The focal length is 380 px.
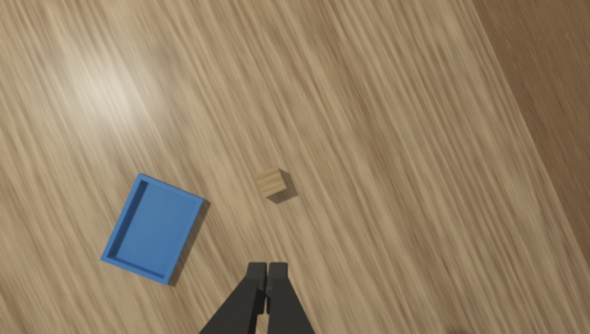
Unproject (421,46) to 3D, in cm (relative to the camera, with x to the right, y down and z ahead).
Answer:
(16.8, -16.0, 49.8)

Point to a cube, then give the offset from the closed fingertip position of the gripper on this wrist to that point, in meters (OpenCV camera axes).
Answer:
[270, 181], offset (-0.018, -0.028, 0.284)

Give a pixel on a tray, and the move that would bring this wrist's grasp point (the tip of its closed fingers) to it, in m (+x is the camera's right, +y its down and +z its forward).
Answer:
(152, 229), offset (-0.160, 0.030, 0.294)

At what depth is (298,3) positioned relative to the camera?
0.483m

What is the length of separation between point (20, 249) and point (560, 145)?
1.741 m

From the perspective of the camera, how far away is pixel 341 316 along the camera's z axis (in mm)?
476

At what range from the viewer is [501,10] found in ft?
4.867

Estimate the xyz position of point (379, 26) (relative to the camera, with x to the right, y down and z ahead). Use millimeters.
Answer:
(111, -185, 493)

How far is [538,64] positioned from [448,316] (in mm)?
1400

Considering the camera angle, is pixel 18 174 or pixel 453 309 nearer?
pixel 18 174

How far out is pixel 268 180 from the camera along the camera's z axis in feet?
1.454

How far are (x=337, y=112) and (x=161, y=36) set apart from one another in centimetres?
23.9

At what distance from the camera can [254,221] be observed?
0.469m

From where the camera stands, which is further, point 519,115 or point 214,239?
point 519,115

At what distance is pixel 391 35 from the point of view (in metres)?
0.494

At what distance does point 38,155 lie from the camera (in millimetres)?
446

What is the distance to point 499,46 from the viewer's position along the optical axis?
1478 mm

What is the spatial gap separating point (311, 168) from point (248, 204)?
0.091 m
